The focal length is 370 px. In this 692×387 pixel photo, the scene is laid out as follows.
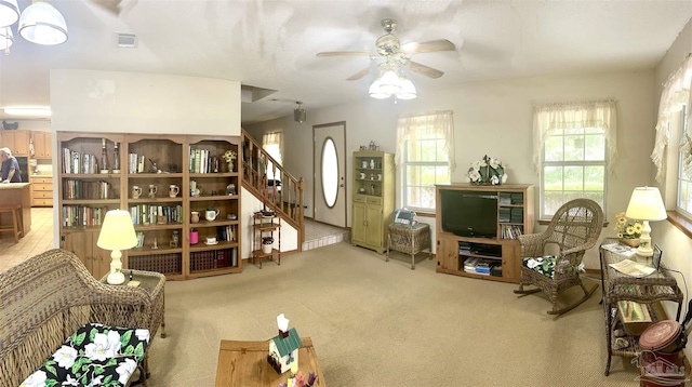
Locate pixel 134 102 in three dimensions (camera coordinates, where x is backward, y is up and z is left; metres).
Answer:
(-4.33, 1.06, 2.45)

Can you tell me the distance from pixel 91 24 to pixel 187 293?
2704mm

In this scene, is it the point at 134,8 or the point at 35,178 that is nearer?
the point at 134,8

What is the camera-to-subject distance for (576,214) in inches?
160

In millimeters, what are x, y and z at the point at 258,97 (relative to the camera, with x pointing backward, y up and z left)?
(-6098, 1559, 1418)

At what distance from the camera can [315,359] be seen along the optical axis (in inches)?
83.5

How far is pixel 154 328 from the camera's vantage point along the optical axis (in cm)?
259

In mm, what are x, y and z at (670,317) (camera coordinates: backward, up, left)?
(-3074, -1017, -2669)

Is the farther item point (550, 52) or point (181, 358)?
point (550, 52)

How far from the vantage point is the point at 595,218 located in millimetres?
3809

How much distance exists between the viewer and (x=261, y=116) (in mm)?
8453

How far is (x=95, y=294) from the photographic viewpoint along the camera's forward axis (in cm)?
230

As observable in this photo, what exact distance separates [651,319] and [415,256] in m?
3.11

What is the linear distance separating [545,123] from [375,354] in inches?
138

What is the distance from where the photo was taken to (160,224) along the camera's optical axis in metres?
4.58

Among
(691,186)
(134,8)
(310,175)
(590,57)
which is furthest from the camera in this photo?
(310,175)

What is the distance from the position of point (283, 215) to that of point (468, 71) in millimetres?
3218

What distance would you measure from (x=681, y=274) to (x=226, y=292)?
406cm

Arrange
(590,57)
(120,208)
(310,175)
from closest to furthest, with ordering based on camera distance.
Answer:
(590,57) → (120,208) → (310,175)

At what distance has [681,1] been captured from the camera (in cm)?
245

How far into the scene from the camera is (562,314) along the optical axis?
11.5 feet

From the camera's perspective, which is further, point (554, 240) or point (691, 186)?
point (554, 240)

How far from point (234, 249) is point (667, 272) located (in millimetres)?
4387
